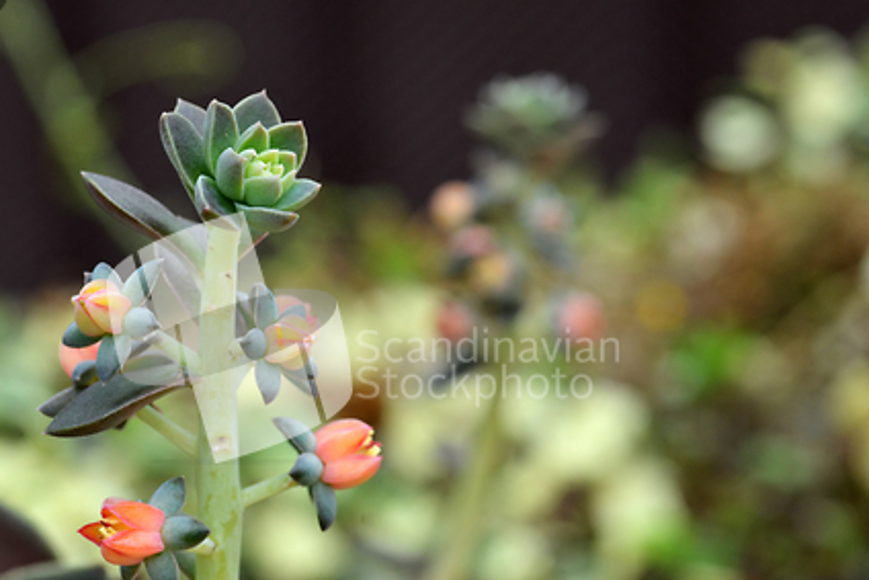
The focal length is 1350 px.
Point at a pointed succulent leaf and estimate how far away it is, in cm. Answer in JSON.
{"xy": [107, 406], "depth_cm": 21.0}
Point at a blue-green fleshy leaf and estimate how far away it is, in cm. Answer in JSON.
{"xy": [183, 148], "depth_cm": 21.4}
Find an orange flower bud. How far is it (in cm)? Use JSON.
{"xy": [126, 531], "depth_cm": 21.2}
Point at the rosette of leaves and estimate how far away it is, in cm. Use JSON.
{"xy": [240, 160], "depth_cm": 20.6}
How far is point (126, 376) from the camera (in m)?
0.21
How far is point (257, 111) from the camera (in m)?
0.23
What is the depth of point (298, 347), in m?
0.22
